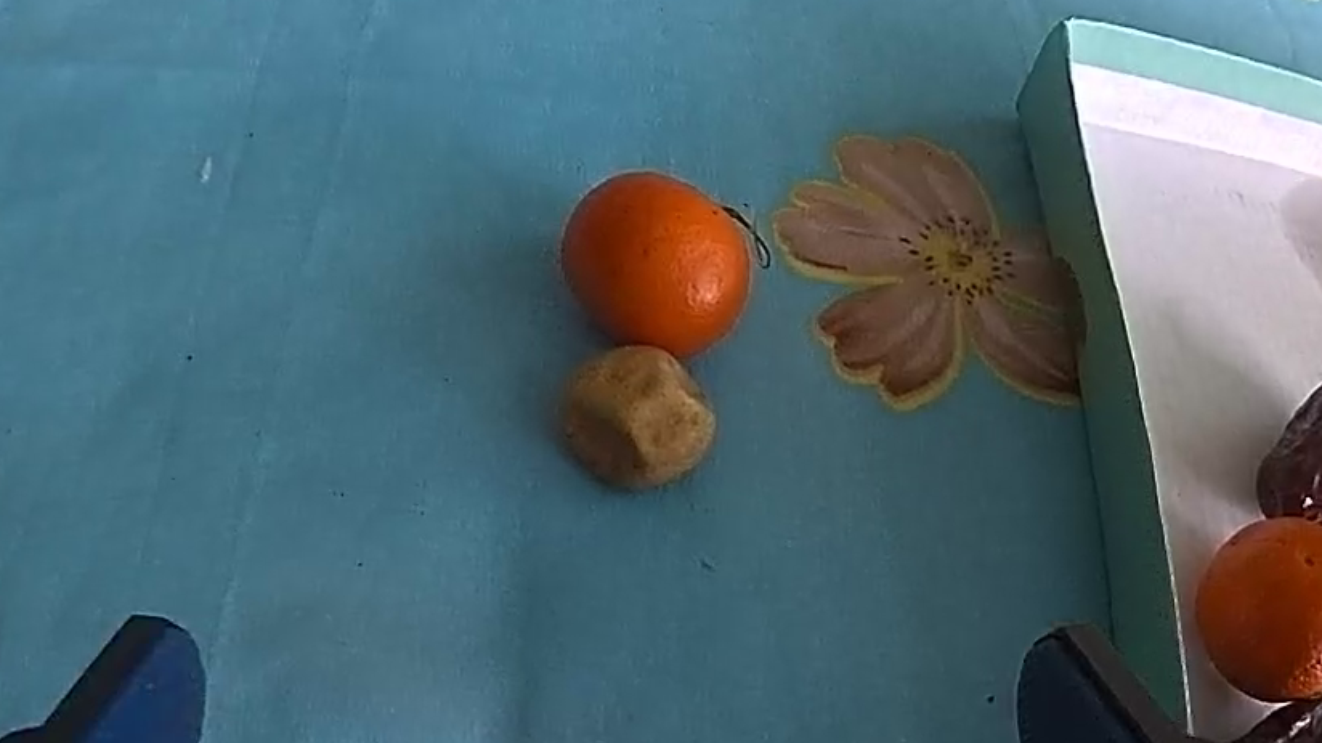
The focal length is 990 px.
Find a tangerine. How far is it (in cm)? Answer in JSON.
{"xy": [652, 259], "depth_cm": 17.0}
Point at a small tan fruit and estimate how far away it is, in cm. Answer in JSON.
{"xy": [634, 419], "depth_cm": 16.2}
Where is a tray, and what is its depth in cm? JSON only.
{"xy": [1258, 230], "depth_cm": 21.7}
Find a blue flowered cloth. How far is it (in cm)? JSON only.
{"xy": [10, 215], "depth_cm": 19.2}
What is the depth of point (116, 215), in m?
0.19
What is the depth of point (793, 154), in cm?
22.0
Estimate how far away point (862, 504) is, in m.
0.18
